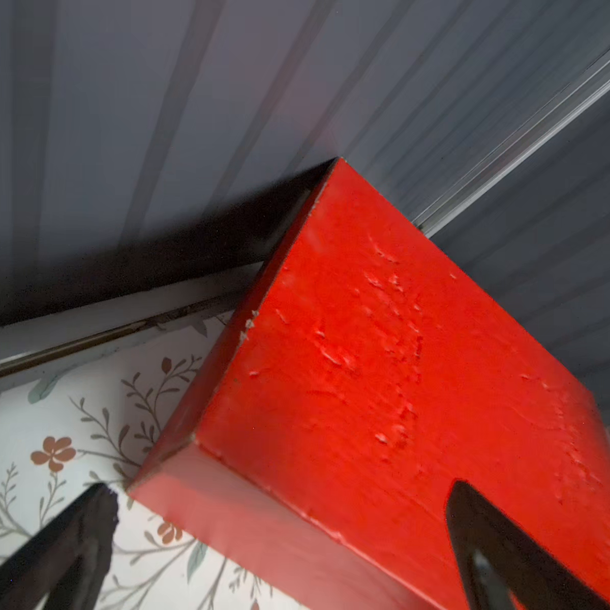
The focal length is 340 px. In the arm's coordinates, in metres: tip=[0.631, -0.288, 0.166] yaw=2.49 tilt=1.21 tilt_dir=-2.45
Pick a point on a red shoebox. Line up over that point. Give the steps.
Red shoebox: at (374, 386)
Where the gripper would land: (150, 549)
Gap right in the image ~ 0.069 m
Gap up in the image ~ 0.058 m
Image right, in the arm's axes = (cos(yaw), sin(yaw)) = (cos(2.49), sin(2.49)) = (-0.795, 0.606)
Image up, in the arm's axes = (-sin(yaw), cos(yaw)) = (-0.606, -0.795)
Move = gap right * image right + gap up * image up = 0.069 * (-0.795, 0.606) + 0.058 * (-0.606, -0.795) = (-0.090, -0.004) m
New position = tip + move = (0.631, -0.288) + (-0.090, -0.004) = (0.541, -0.292) m
Length of the move = sqrt((-0.090)**2 + (-0.004)**2) = 0.090 m
Lined up already (within 0.02 m)? 0.090 >= 0.02, so no
